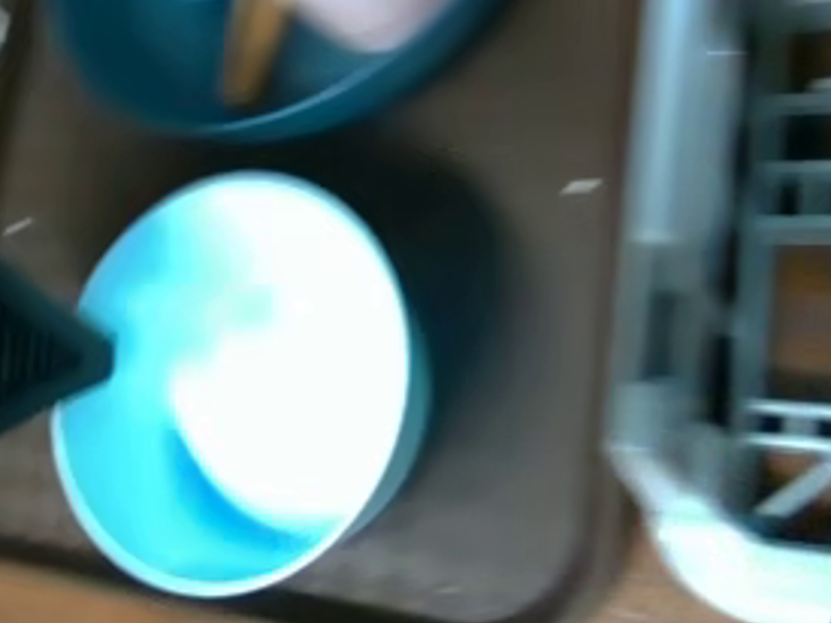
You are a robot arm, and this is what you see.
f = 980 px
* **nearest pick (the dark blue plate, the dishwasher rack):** The dishwasher rack
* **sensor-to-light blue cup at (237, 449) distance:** 332 millimeters
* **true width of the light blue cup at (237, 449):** 123 millimeters
